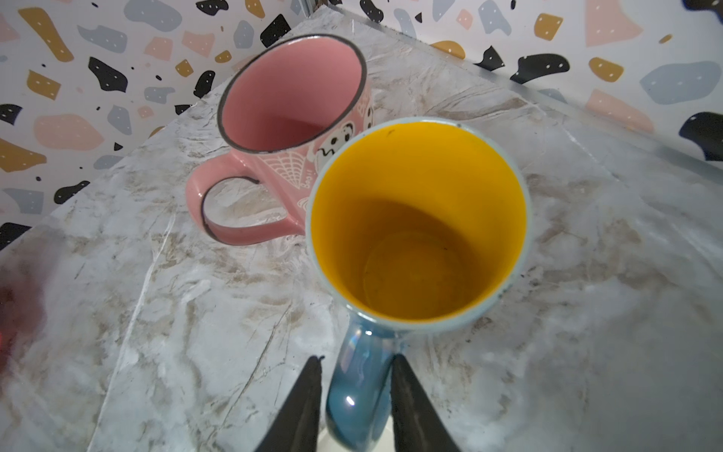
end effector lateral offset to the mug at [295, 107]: 41 millimetres left
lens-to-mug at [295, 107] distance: 180 millimetres
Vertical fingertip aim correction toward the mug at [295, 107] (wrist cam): Up
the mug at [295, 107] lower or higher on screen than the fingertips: Higher
